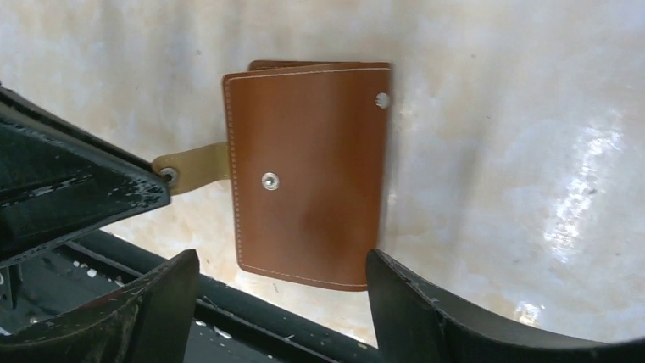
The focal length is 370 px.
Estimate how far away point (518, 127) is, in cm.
14.6
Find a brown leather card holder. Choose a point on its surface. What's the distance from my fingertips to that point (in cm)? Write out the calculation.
Where the fingertips would meet: pixel (282, 256), depth ~ 14.9 cm
Brown leather card holder: pixel (308, 108), depth ~ 16.0 cm
Forward = object depth - fingertip depth = 16.0 - 14.9 = 1.1 cm
Right of the fingertips ~ 1.1 cm
Down from the fingertips ~ -6.3 cm
Straight-line distance = sqrt(forward**2 + right**2 + down**2) = sqrt(1.1**2 + 1.1**2 + (-6.3)**2) = 6.5 cm
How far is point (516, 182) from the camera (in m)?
0.15
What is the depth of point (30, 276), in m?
0.33
